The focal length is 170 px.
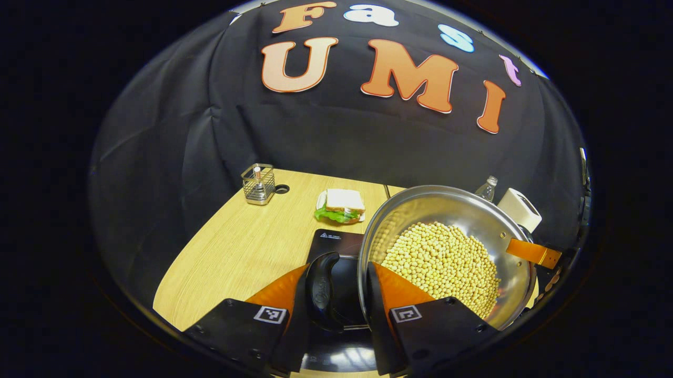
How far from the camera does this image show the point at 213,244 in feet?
1.045

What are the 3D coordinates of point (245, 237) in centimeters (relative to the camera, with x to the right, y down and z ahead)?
(-22.7, 13.7, 36.8)

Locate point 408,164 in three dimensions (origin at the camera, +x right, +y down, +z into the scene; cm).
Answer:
(31.6, -12.4, 67.5)

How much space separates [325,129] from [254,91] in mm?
374

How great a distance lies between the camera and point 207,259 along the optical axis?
0.900 feet

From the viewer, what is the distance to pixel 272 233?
39.8 centimetres

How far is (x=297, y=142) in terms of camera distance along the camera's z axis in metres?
0.680

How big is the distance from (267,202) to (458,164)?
2.668 ft

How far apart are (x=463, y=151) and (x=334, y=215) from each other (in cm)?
64.6

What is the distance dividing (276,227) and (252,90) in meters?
0.637

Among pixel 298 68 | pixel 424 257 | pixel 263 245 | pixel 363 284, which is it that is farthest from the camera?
pixel 298 68

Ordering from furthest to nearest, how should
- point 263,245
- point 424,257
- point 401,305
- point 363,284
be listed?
point 263,245 > point 424,257 > point 363,284 > point 401,305

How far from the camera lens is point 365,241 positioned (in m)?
0.137

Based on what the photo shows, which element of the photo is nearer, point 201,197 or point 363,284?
point 363,284

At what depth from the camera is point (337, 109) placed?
56.9cm

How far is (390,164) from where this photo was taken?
69.1cm

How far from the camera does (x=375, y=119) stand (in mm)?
572

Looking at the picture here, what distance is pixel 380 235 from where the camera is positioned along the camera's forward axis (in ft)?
0.595

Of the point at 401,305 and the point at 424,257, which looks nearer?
the point at 401,305

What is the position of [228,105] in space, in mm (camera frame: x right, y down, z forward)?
(-487, -435, 558)

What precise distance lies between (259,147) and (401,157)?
25.46 inches

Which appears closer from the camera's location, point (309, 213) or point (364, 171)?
point (309, 213)

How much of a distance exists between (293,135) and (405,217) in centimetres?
60.5
